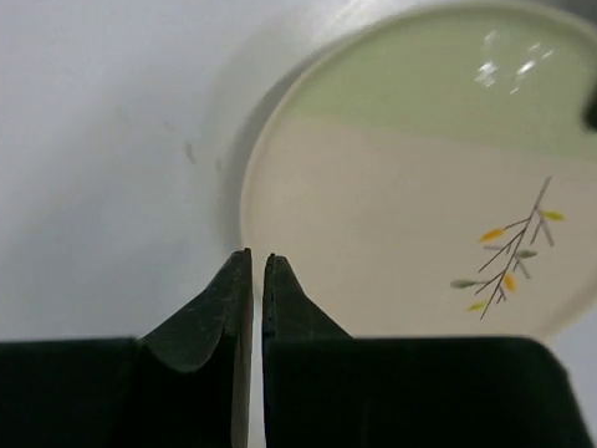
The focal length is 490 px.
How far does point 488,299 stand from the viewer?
0.931ft

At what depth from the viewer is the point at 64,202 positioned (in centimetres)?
26.9

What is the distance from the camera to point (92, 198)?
0.270 m

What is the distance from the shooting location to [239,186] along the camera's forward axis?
27.3 centimetres

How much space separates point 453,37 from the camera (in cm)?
22.4

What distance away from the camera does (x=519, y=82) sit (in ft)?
0.761

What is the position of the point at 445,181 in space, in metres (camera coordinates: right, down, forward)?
(0.077, -0.023, 0.257)

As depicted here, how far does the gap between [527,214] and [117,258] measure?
9.08 inches

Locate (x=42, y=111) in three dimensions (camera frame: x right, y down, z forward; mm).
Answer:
(-137, -60, 253)

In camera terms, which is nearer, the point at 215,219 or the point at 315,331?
the point at 315,331

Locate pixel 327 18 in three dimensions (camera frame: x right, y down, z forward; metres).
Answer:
(0.015, -0.107, 0.248)

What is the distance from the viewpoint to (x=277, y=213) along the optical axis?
0.260 m

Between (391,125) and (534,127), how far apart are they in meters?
0.071

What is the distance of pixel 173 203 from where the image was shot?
0.274 m

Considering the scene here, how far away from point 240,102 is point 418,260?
0.131 meters

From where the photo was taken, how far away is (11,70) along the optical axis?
9.67 inches

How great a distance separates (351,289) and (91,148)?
16.4 centimetres

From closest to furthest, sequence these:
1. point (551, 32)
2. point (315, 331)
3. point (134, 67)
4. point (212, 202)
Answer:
point (315, 331) < point (551, 32) < point (134, 67) < point (212, 202)

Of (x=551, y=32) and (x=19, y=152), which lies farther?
(x=19, y=152)

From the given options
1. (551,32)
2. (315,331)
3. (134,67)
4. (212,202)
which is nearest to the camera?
(315,331)

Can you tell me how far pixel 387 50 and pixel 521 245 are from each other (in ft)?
0.431

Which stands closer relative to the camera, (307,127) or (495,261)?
(307,127)

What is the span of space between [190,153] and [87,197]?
64mm
